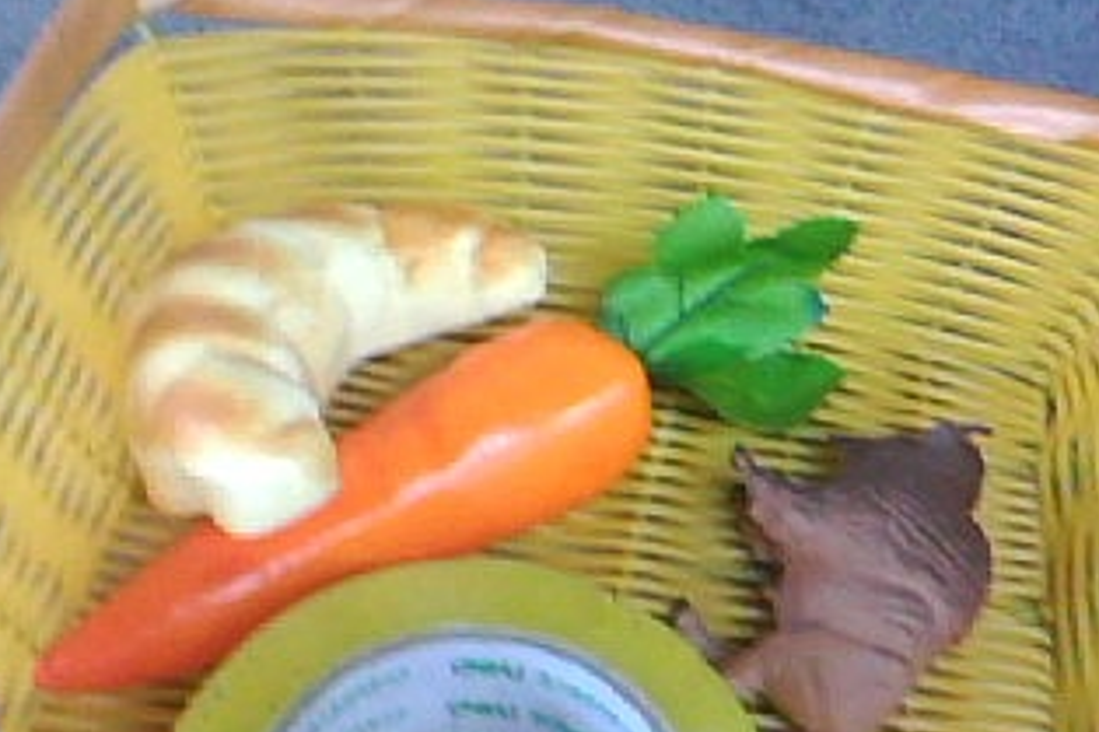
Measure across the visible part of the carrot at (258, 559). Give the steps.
Actual size ≈ 14.1 cm
Edge pixels: (37, 670), (641, 368)
Size in pixels = sqrt((641 - 37)^2 + (670 - 368)^2) = 675 px
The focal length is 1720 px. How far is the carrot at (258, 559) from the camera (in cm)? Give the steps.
Depth = focal length * actual size / size in pixels = 1720 * 14.1 / 675 = 35.9 cm
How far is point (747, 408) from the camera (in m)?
0.40
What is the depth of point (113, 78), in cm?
39.9
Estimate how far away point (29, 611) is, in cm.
35.5
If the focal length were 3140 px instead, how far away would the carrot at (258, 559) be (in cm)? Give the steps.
Depth = focal length * actual size / size in pixels = 3140 * 14.1 / 675 = 65.6 cm
